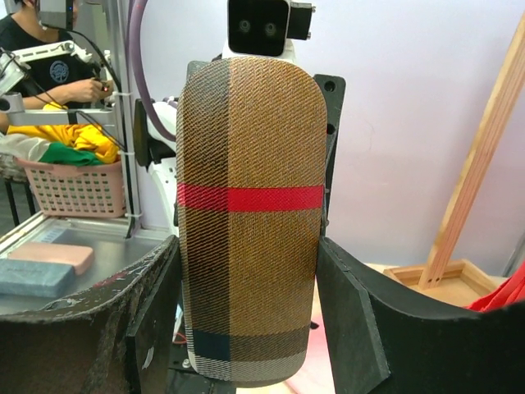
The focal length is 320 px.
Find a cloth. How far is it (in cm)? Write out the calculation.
Pixel: (59, 153)
Edges: (45, 152), (96, 157)
Size in the image = √((96 − 45)² + (157 − 152)²) = 51 px
Actual size ≈ 13.8 cm
Distance = focal length × actual size ÷ size in the image = 320 × 13.8 ÷ 51 = 86.6 cm
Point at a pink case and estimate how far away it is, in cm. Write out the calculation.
Pixel: (77, 256)
Edges: (9, 253), (92, 261)
Size in the image = √((92 − 9)² + (261 − 253)²) = 83 px
Actual size ≈ 18.3 cm
Distance = focal length × actual size ÷ size in the image = 320 × 18.3 ÷ 83 = 70.6 cm
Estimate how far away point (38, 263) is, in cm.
67.4
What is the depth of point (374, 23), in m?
0.631
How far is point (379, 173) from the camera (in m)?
0.772
